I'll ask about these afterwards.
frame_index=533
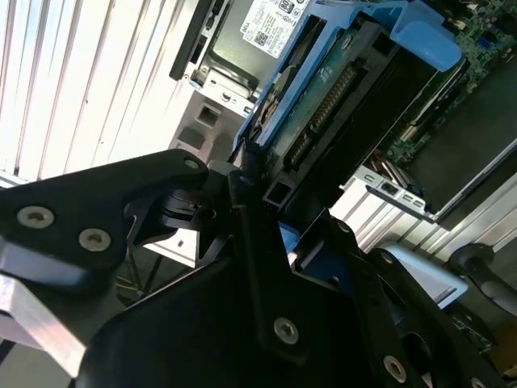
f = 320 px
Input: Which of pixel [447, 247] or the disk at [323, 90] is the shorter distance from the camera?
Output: the disk at [323, 90]
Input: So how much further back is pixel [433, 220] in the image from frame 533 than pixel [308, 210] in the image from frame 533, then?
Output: 24.9 centimetres
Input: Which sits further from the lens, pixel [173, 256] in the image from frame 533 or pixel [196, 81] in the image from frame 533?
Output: pixel [173, 256] in the image from frame 533
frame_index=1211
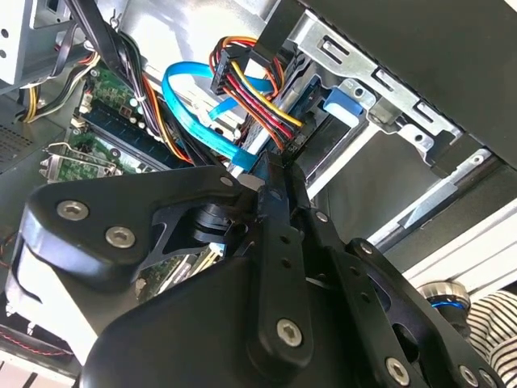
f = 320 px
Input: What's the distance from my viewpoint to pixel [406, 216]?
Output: 16.0 centimetres
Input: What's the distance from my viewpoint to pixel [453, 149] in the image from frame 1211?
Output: 13.6 centimetres
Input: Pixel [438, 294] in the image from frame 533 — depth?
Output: 64.6 centimetres
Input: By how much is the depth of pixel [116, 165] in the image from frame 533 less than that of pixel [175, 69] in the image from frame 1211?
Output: 7.6 centimetres
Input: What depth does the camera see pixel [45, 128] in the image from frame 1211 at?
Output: 33.2 centimetres
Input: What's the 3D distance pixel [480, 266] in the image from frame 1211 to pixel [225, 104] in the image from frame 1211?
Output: 36.8 centimetres
